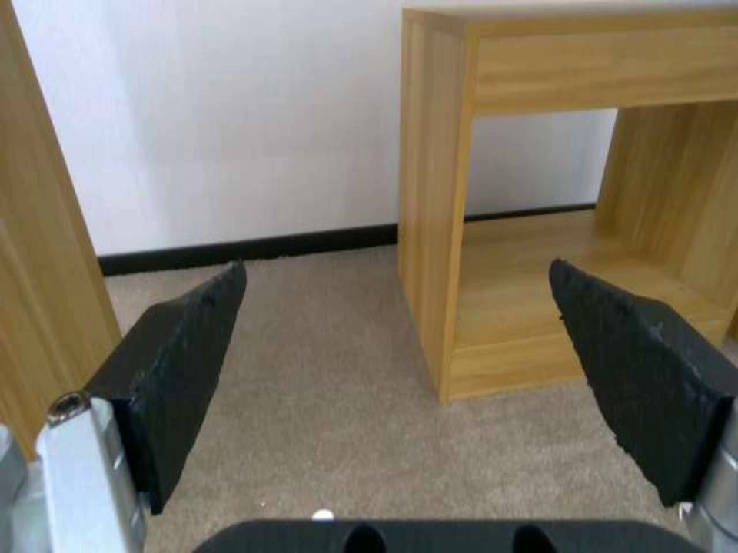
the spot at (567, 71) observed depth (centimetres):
48.8
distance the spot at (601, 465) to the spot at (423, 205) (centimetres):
43.2
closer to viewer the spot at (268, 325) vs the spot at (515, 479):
spot at (515, 479)
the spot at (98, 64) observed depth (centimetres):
83.0
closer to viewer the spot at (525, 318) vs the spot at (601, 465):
spot at (601, 465)
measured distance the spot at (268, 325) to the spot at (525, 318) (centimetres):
54.4
